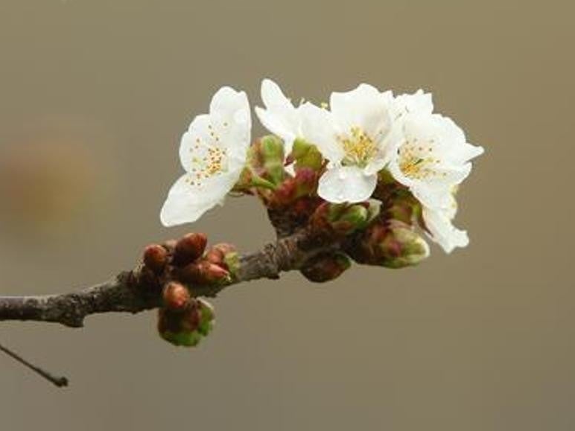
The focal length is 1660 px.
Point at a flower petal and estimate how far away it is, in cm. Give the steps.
Position in the image: (194, 199)
Edge pixels: (160, 216), (237, 176)
Apparent size = √((237 - 160)² + (216 - 176)²) = 87 px
Actual size ≈ 1.8 cm
Depth = focal length · actual size / apparent size = 1660 · 1.8 / 87 = 34.3 cm
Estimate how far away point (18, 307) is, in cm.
32.5
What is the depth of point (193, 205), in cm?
35.1
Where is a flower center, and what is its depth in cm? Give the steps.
Position in the image: (208, 160)
Edge pixels: (197, 184), (217, 134)
Apparent size = √((217 - 197)² + (184 - 134)²) = 54 px
Actual size ≈ 1.2 cm
Depth = focal length · actual size / apparent size = 1660 · 1.2 / 54 = 36.9 cm
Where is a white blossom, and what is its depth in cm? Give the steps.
Position in the image: (211, 157)
Edge pixels: (179, 224), (242, 91)
Apparent size = √((242 - 179)² + (224 - 91)²) = 147 px
Actual size ≈ 3.1 cm
Depth = focal length · actual size / apparent size = 1660 · 3.1 / 147 = 35.0 cm
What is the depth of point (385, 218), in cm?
34.5
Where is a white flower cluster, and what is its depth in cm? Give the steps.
Position in the image: (340, 141)
Edge pixels: (181, 147), (482, 152)
Apparent size = √((482 - 181)² + (152 - 147)²) = 301 px
Actual size ≈ 6.3 cm
Depth = focal length · actual size / apparent size = 1660 · 6.3 / 301 = 34.7 cm
